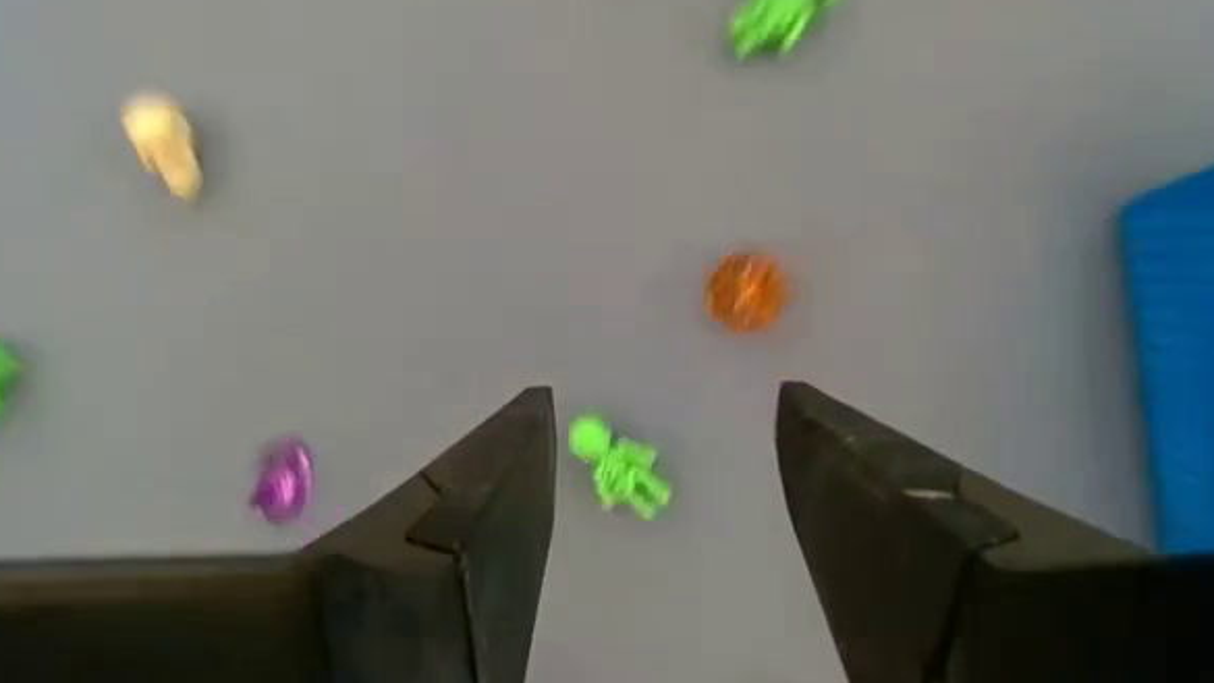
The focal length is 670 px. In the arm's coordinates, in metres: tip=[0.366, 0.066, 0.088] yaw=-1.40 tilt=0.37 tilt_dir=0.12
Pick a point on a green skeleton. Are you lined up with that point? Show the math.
Green skeleton: at (623, 459)
Going straight down, the gripper lands at: (628, 376)
Offset right in the picture ≈ -0.002 m
Offset up in the picture ≈ -0.025 m
Picture right, in the arm's axes = (cos(yaw), sin(yaw)) = (cos(-1.40), sin(-1.40)) = (0.170, -0.985)
Picture up, in the arm's axes = (-sin(yaw), cos(yaw)) = (0.985, 0.170)
Move = offset right × picture right + offset up × picture up = -0.002 × (0.170, -0.985) + (-0.025) × (0.985, 0.170) = (-0.025, -0.002) m
Goal = tip + move = (0.366, 0.066) + (-0.025, -0.002) = (0.341, 0.064) m
Length of the move = √((-0.025)² + (-0.002)²) = 0.025 m
Lined up (within 0.02 m)? 0.025 ≥ 0.02, so no
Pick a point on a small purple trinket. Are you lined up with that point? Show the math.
Small purple trinket: at (281, 497)
Going straight down, the gripper lands at: (628, 376)
Offset right in the picture ≈ -0.104 m
Offset up in the picture ≈ -0.036 m
Picture right, in the arm's axes = (cos(yaw), sin(yaw)) = (cos(-1.40), sin(-1.40)) = (0.170, -0.985)
Picture up, in the arm's axes = (-sin(yaw), cos(yaw)) = (0.985, 0.170)
Move = offset right × picture right + offset up × picture up = -0.104 × (0.170, -0.985) + (-0.036) × (0.985, 0.170) = (-0.053, 0.096) m
Goal = tip + move = (0.366, 0.066) + (-0.053, 0.096) = (0.313, 0.162) m
Length of the move = √((-0.053)² + 0.096²) = 0.110 m
Lined up (within 0.02 m)? 0.110 ≥ 0.02, so no
